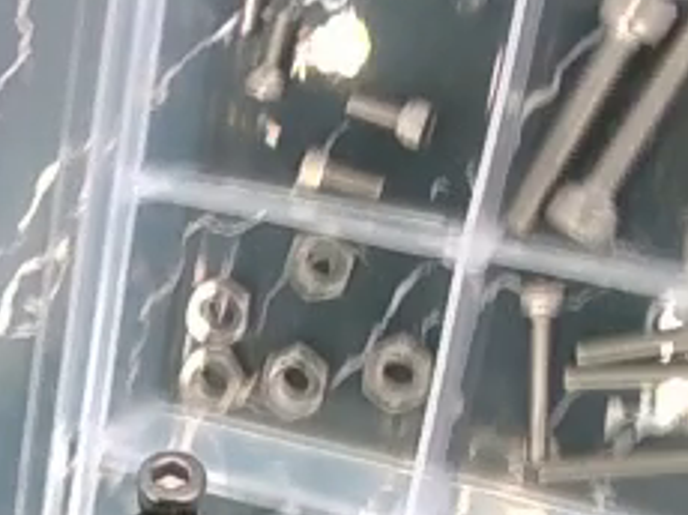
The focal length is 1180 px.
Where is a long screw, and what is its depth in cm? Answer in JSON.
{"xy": [581, 211], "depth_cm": 21.7}
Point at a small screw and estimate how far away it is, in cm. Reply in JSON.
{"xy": [635, 16], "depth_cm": 20.9}
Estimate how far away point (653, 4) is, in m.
0.208
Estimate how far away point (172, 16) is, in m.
0.246
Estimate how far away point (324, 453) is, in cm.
24.8
